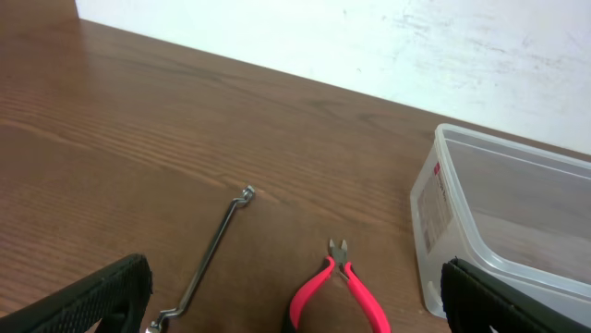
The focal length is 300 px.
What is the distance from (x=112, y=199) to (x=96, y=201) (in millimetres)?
13

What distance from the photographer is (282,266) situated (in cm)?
27.2

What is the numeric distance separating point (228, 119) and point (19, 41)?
0.387 meters

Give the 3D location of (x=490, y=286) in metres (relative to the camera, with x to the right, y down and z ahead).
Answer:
(0.048, 0.029, 0.074)

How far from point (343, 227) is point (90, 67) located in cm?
46.4

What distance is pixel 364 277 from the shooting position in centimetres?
28.0

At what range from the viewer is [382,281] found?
0.919ft

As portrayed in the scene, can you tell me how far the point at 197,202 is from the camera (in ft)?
1.013

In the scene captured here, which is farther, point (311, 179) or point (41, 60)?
point (41, 60)

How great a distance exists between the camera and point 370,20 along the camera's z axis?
0.500 metres

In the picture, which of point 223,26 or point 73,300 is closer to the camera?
point 73,300

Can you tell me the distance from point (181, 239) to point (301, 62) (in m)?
0.407

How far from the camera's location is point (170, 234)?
0.275m

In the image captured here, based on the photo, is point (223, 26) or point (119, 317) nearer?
point (119, 317)

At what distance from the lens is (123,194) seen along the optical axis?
11.70 inches

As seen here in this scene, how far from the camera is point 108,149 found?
0.340m

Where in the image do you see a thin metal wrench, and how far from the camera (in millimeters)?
(214, 250), 271 millimeters

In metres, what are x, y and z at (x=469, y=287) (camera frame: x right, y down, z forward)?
(0.047, 0.032, 0.081)
